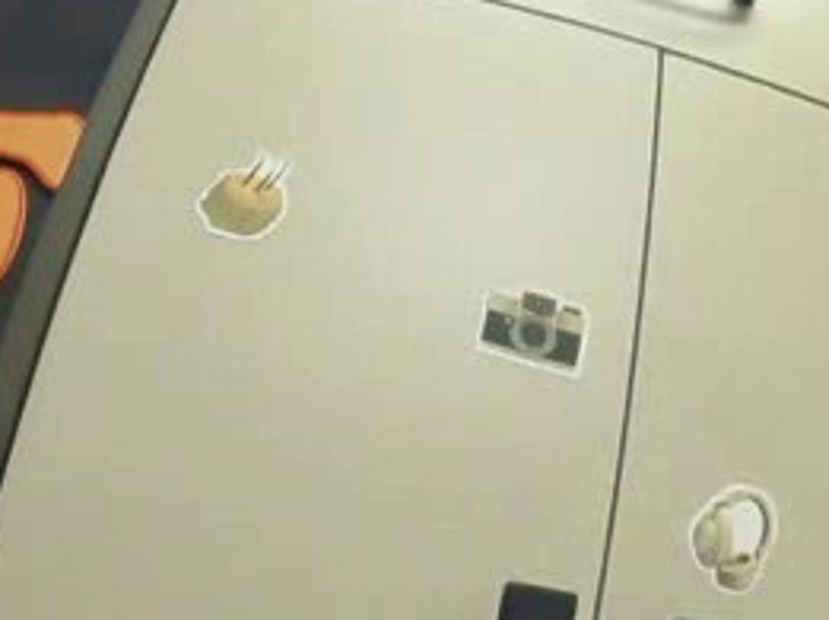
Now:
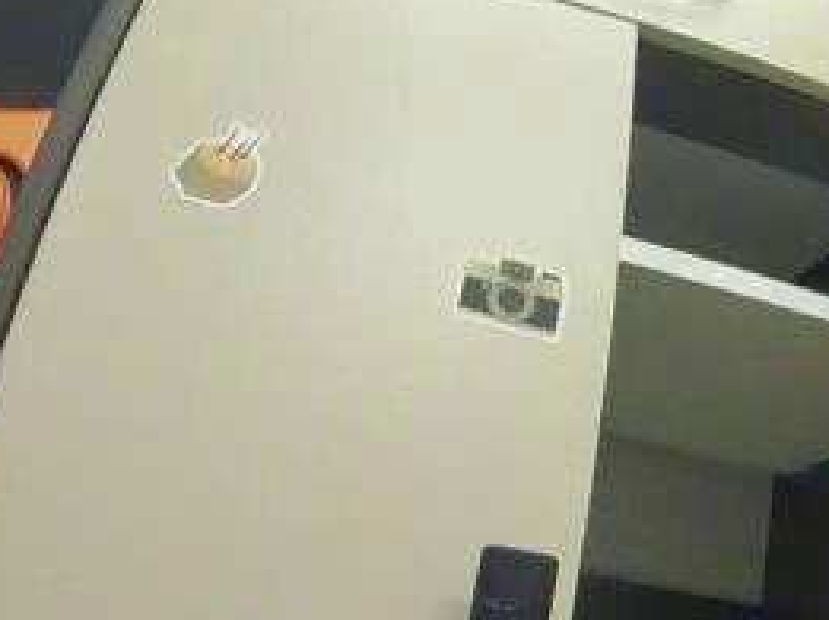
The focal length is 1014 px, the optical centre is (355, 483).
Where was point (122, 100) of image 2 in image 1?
[148, 123]
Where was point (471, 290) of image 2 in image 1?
[494, 324]
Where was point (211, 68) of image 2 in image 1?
[237, 94]
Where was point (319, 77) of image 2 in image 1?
[344, 106]
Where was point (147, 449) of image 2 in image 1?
[177, 482]
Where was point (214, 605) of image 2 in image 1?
out of view
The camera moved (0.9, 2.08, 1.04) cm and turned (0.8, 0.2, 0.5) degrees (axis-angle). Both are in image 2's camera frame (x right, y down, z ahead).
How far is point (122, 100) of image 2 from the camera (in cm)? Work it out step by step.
In image 1: (148, 123)
Lens distortion: too large to triangulate
Estimated depth ≈ 44.3 cm
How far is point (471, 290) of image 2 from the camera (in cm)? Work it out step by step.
In image 1: (494, 324)
Lens distortion: too large to triangulate
Estimated depth ≈ 44.0 cm
